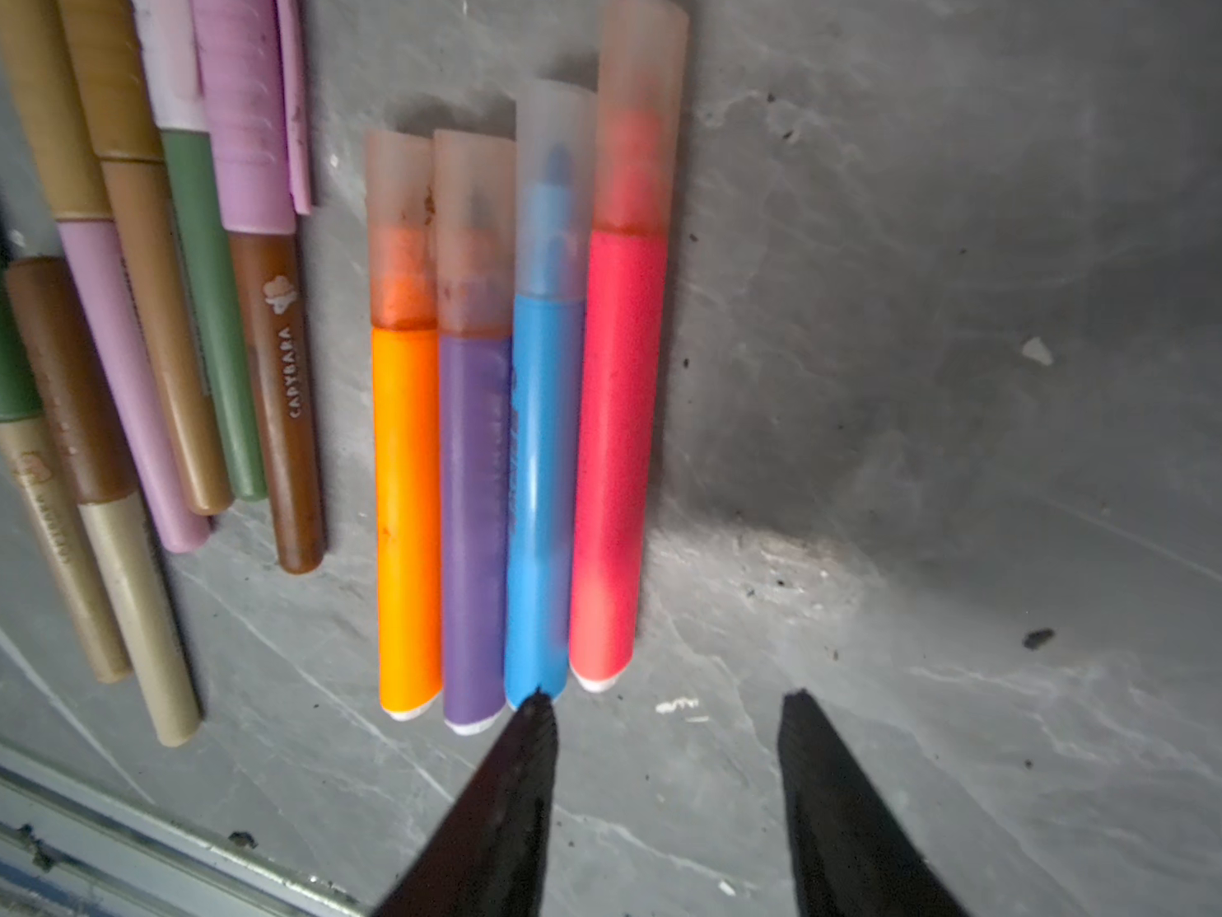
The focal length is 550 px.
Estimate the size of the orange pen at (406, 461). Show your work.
Actual size ≈ 12.8 cm
Edges: (397, 133), (414, 716)
Size in the image = √((414 − 397)² + (716 − 133)²) = 583 px
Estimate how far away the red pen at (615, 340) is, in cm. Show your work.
Actual size ≈ 1.4 cm
Edges: (584, 338), (658, 345)
Size in the image = √((658 − 584)² + (345 − 338)²) = 74 px
Depth = focal length × actual size / size in the image = 550 × 1.4 / 74 = 10.4 cm
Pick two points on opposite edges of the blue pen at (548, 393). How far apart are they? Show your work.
Actual size ≈ 1.4 cm
Edges: (512, 393), (580, 394)
Size in the image = √((580 − 512)² + (394 − 393)²) = 68 px
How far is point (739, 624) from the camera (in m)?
0.134
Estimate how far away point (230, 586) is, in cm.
16.0
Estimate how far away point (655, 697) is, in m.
0.144
